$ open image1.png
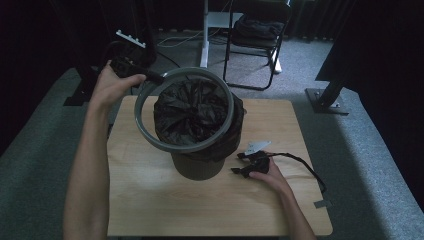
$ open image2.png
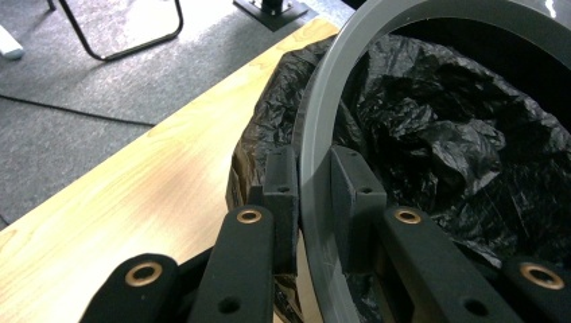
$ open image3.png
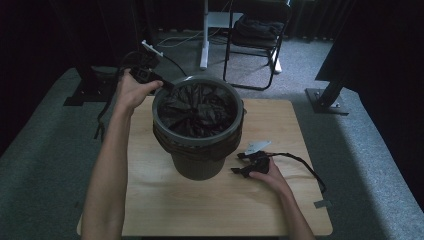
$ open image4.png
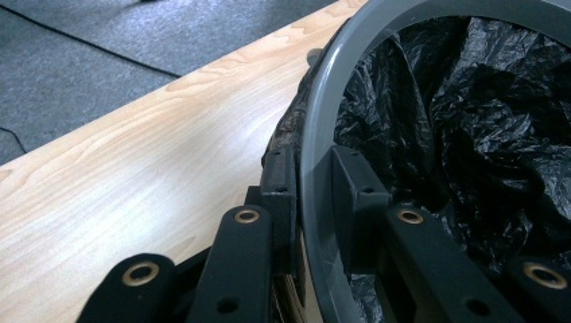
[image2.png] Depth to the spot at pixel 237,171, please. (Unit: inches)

The z-distance from the camera to the spot at pixel 237,171 is 7.4 in.

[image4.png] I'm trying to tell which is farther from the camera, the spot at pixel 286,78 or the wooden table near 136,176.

Of the spot at pixel 286,78 and the wooden table near 136,176, the one farther from the camera is the spot at pixel 286,78.

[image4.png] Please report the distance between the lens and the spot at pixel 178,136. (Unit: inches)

The spot at pixel 178,136 is at a depth of 15.2 in.

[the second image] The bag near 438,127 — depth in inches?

The depth of the bag near 438,127 is 8.2 in.

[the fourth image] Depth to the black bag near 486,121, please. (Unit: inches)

The photo places the black bag near 486,121 at a depth of 7.1 in.

